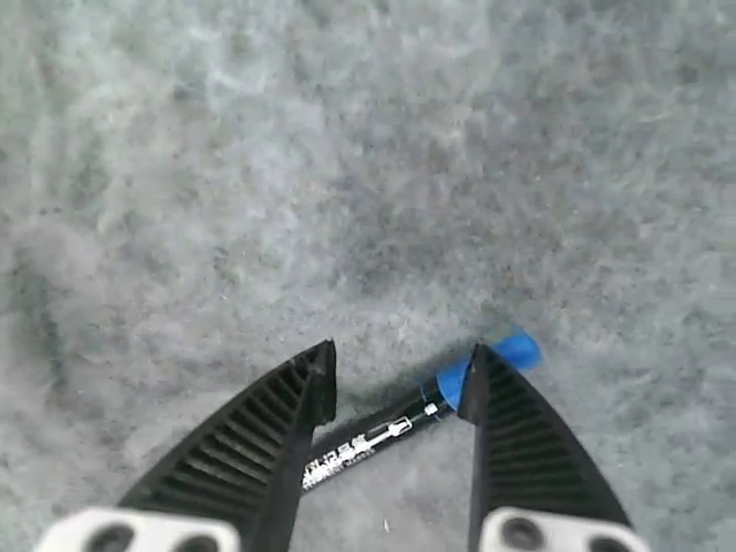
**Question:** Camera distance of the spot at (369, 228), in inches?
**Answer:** about 5.4in

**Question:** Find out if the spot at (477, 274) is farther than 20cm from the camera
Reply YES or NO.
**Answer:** NO

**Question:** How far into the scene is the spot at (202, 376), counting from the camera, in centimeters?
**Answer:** about 15.5cm

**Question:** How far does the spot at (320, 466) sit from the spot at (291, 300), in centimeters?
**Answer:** about 5.0cm

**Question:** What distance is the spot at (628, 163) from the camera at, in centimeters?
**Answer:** about 12.2cm

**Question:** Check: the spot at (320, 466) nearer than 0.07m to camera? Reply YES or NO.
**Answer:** NO

